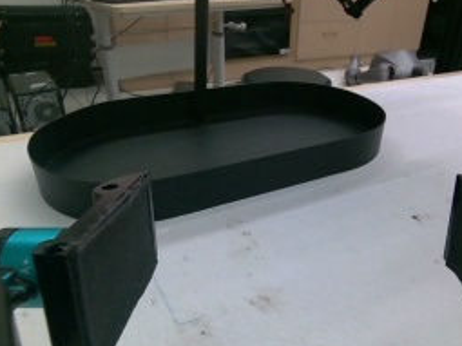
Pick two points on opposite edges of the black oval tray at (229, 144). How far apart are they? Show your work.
Actual size ≈ 26.1 cm
Edges: (34, 172), (381, 129)
Size in the image = √((381 - 34)² + (172 - 129)²) = 350 px
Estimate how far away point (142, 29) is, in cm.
233.0
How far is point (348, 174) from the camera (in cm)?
32.5
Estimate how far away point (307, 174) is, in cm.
30.5
